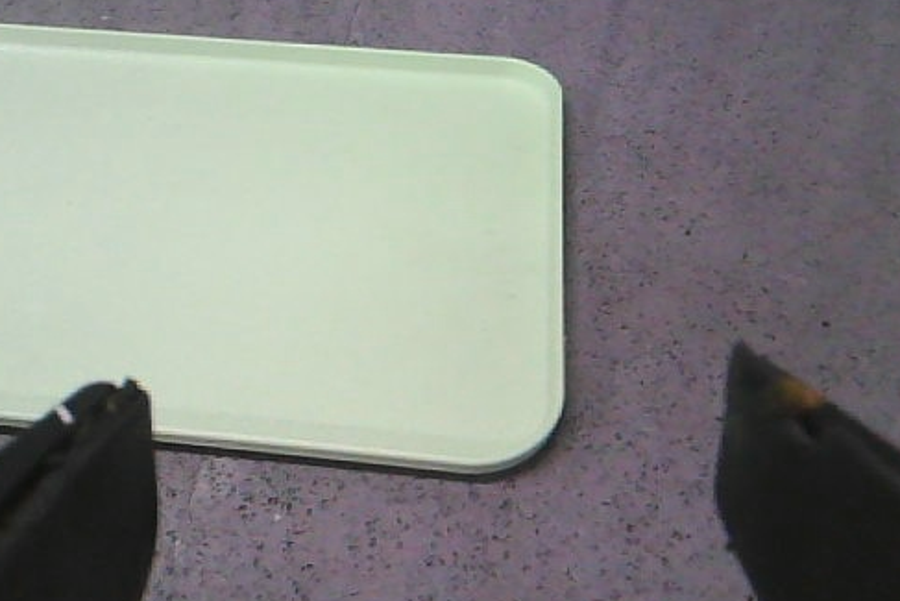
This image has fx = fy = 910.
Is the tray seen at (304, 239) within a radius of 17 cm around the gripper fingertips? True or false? False
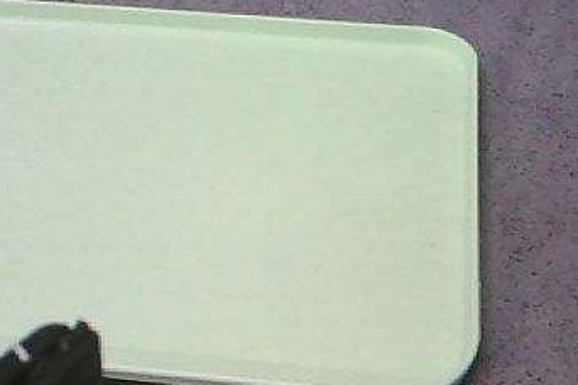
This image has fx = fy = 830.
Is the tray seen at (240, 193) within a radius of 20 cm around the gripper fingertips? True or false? False
